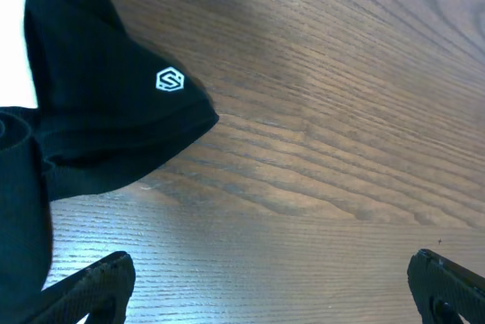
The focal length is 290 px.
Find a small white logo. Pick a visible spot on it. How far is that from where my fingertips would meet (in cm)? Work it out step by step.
Where the fingertips would meet: pixel (269, 265), depth ≈ 9.5 cm
Small white logo: pixel (169, 76), depth ≈ 19.0 cm
Ahead = object depth - fingertip depth = 19.0 - 9.5 = 9.5 cm
Right of the fingertips ≈ -6.7 cm
Down from the fingertips ≈ -8.9 cm
Total distance = sqrt(ahead^2 + right^2 + down^2) = sqrt(9.5^2 + (-6.7)^2 + (-8.9)^2) = 14.6 cm
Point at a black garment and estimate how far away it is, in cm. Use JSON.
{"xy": [74, 148], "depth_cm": 16.3}
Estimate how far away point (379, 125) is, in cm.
28.2
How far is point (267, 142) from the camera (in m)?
0.234
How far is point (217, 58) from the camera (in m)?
0.214
